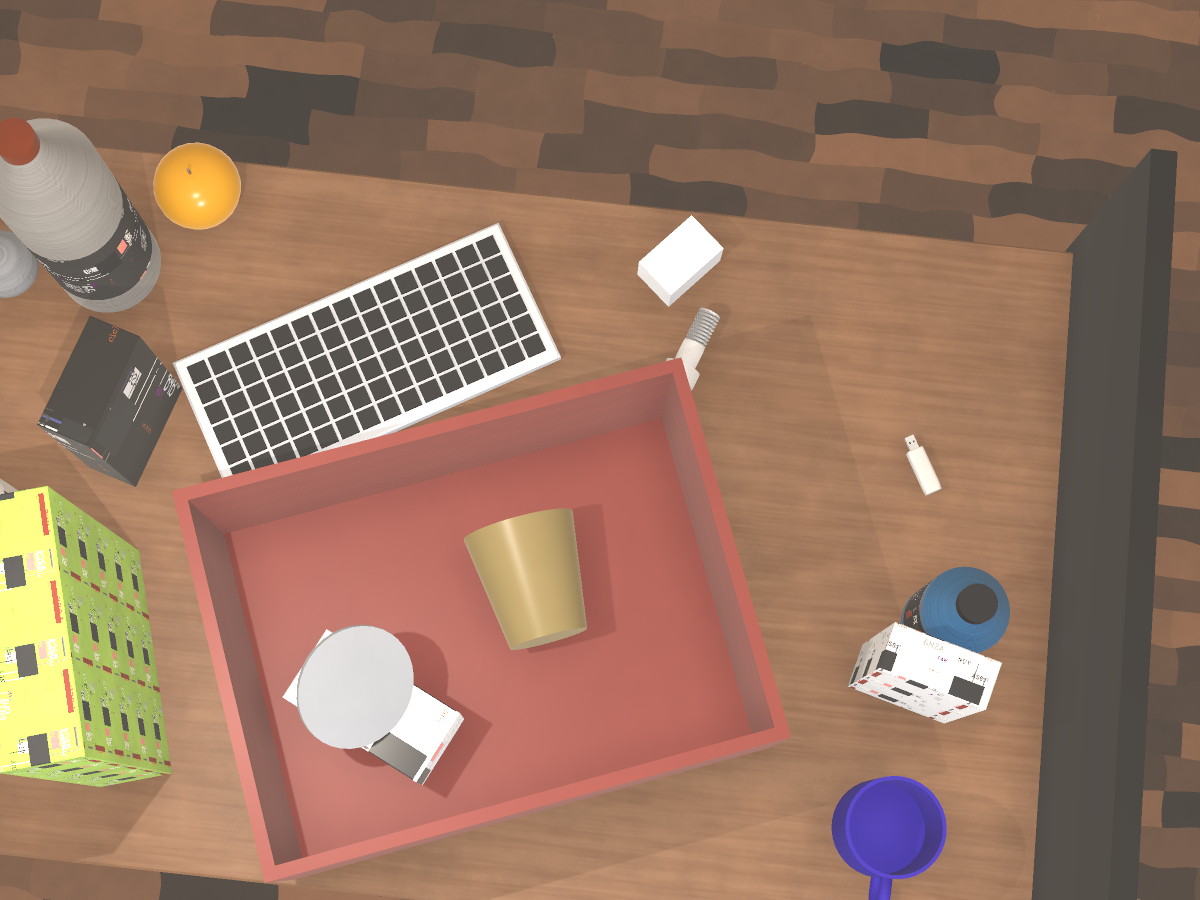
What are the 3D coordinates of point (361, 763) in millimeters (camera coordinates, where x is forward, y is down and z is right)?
(1653, 257, -195)

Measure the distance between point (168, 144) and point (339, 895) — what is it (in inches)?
37.56

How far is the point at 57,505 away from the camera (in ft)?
4.613

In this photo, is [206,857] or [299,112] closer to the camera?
[206,857]

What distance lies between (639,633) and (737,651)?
0.337 feet

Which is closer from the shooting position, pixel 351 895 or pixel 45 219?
pixel 45 219

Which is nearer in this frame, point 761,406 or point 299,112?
point 761,406

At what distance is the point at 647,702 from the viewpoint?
166.7 centimetres

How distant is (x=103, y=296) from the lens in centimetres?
167.8

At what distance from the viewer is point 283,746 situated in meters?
1.655

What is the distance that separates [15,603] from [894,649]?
635 millimetres

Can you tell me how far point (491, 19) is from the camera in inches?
101.76

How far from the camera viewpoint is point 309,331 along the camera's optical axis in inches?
67.27

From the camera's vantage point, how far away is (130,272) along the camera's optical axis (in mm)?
1661

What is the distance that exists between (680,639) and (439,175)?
1.036m

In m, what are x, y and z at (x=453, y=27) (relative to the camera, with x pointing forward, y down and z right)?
(2.582, -0.540, -0.187)

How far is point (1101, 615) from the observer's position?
1520mm

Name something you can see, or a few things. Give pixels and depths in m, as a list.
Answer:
- coaster (354, 686): 1.556 m
- bottle (75, 215): 1.499 m
